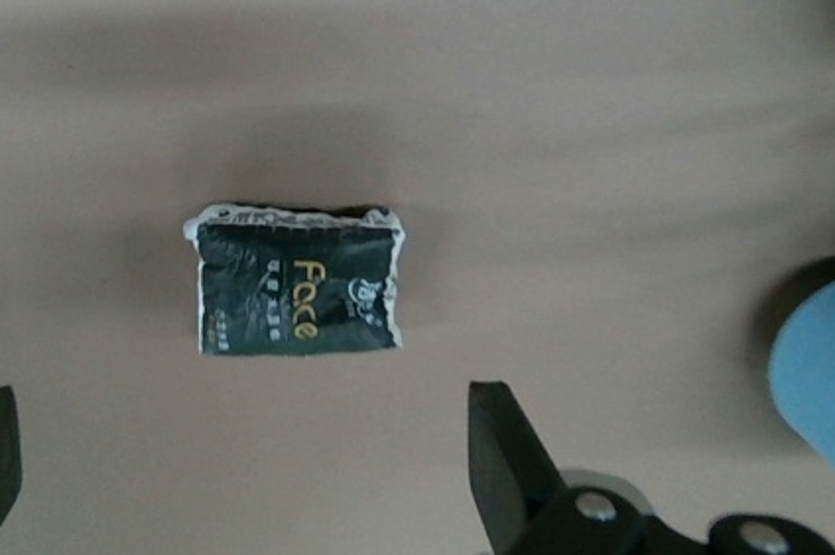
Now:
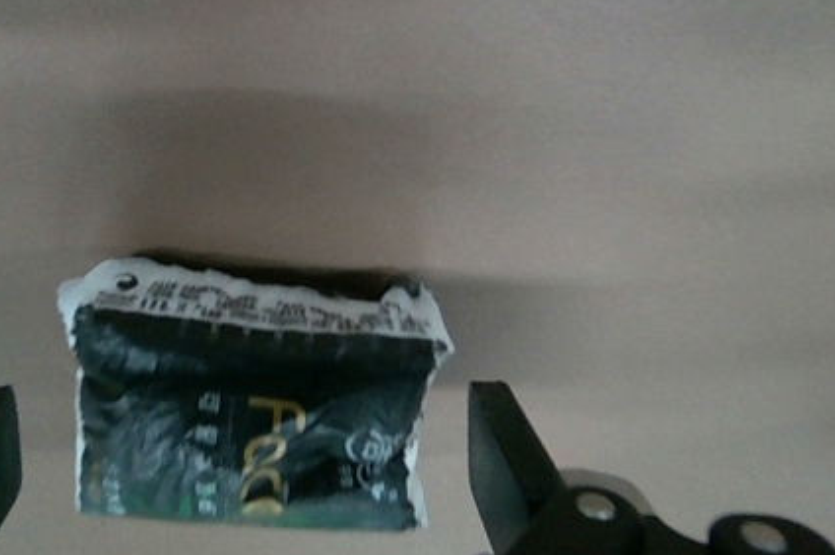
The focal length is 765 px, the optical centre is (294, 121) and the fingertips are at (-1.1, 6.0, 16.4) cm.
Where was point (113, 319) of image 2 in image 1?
[218, 228]
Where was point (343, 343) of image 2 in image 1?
[342, 231]
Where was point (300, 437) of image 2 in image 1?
[323, 285]
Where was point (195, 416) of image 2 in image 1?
[267, 275]
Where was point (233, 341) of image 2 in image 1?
[284, 235]
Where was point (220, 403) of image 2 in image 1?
[279, 266]
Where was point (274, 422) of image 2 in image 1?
[309, 275]
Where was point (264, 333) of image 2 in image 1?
[300, 230]
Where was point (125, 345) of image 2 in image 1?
[225, 241]
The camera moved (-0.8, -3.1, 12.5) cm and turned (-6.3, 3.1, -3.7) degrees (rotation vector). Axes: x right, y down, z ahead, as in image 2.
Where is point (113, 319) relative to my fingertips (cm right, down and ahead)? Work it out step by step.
Same point in image 1: (218, 228)
Lens distortion: small
With the camera's turn undone = (218, 228) rotated by (6.3, -3.1, 3.7) degrees = (173, 137)
Shift in y = 137 - 319 = -182 px
Pixels from centre = 137 - 121 = 16 px
Depth = (focal length · move down - pixels from centre · move ahead) / shift = (765 · (-3.1) - 16 · 12.5) / (-182) = (-2371.5 - 200) / (-182) = -2571.5 / (-182) = 14.1 cm
Right of the camera = (x - centre x) · depth / focal length = (113 - 294) · 14.1 / 765 = -3.3 cm
Down from the camera = (y - centre y) · depth / focal length = (319 - 121) · 14.1 / 765 = 3.6 cm
From the fingertips = (right, down, depth) - fingertips = (-3.3, 3.6, 14.1) - (-1.1, 6.0, 16.4) = (-2.2, -2.4, -2.3) cm
If I closed now, would that point be between the fingertips? no
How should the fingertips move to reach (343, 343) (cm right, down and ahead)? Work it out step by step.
Same point in image 1: (342, 231)
Lens distortion: small
With the camera's turn undone = (342, 231) rotated by (6.3, -3.1, 3.7) degrees = (296, 148)
Shift in y = 148 - 343 = -195 px
Pixels from centre = 148 - 121 = 27 px
Depth = (focal length · move down - pixels from centre · move ahead) / shift = (765 · (-3.1) - 27 · 12.5) / (-195) = (-2371.5 - 337.5) / (-195) = -2709 / (-195) = 13.9 cm
Right of the camera = (x - centre x) · depth / focal length = (343 - 294) · 13.9 / 765 = 0.9 cm
Down from the camera = (y - centre y) · depth / focal length = (343 - 121) · 13.9 / 765 = 4.0 cm
From the fingertips = (right, down, depth) - fingertips = (0.9, 4.0, 13.9) - (-1.1, 6.0, 16.4) = (2.0, -2.0, -2.5) cm
If I closed now, would that point be between the fingertips? no
